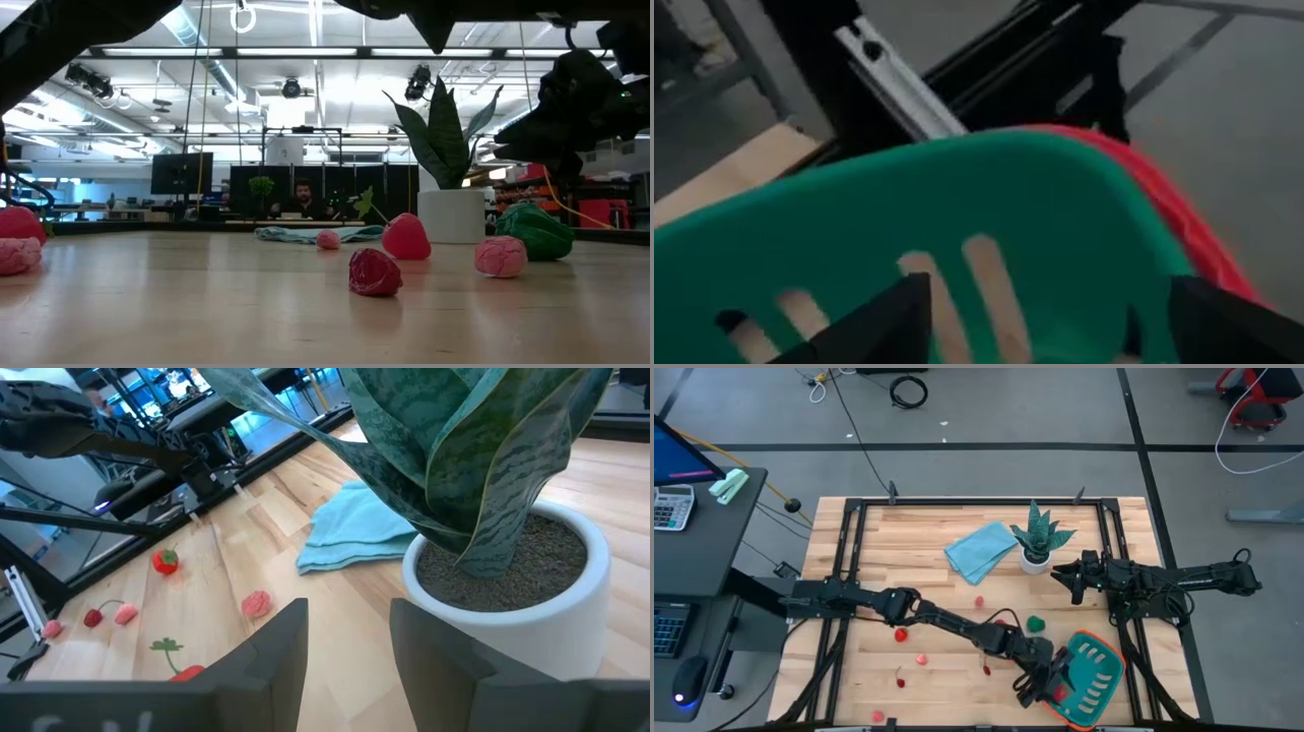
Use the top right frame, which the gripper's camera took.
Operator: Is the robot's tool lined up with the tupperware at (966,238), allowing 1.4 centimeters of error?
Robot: Nope.
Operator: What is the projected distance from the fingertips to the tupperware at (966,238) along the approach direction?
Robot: About 8.8 centimeters.
